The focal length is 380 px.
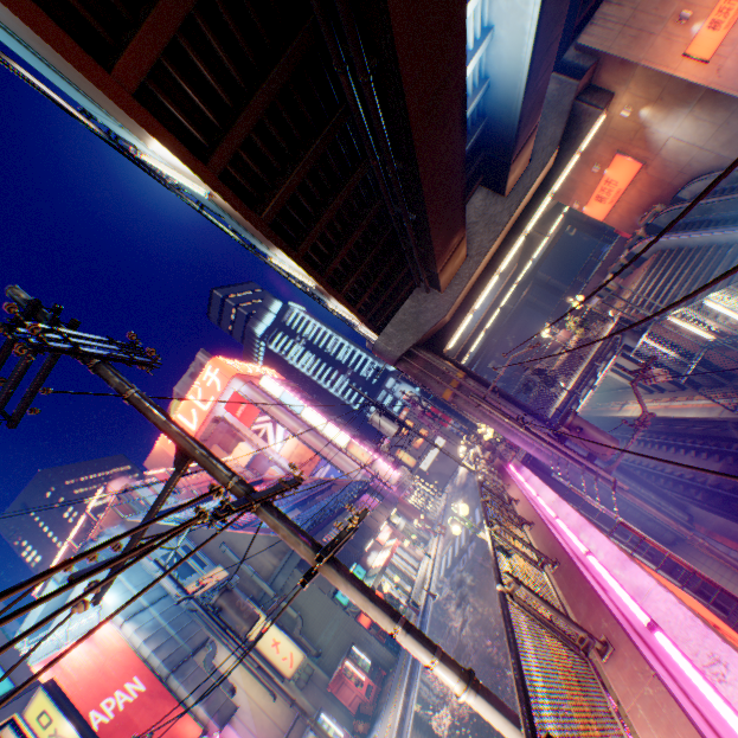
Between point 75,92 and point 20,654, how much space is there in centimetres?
1316

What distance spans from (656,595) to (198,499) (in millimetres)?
6186

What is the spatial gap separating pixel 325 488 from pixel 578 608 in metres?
31.4

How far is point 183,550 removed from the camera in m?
18.8

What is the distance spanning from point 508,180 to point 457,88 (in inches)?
388

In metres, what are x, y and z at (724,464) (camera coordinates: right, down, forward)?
(16.64, 4.49, 17.63)

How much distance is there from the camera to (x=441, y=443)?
2520 inches

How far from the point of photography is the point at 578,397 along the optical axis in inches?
880

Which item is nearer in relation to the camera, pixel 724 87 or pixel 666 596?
pixel 666 596

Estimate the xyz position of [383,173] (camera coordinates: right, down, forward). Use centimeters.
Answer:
(40, -537, 1043)

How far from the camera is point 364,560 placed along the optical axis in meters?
24.6

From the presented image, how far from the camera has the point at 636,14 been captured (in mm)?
17309

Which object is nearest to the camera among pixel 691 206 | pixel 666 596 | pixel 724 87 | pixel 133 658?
pixel 691 206

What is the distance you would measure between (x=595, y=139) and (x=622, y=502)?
1996 centimetres

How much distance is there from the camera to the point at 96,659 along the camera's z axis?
12276 millimetres

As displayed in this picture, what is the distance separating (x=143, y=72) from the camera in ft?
15.8

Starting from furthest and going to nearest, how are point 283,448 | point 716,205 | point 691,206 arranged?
point 283,448, point 716,205, point 691,206

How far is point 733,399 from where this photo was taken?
1723 cm

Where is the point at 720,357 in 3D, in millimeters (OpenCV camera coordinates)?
(16790, -565, 17992)

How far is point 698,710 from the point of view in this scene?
128 inches

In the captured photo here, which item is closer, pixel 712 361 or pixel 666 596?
pixel 666 596

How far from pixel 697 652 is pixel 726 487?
56.5 ft

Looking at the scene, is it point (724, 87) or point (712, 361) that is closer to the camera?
point (724, 87)
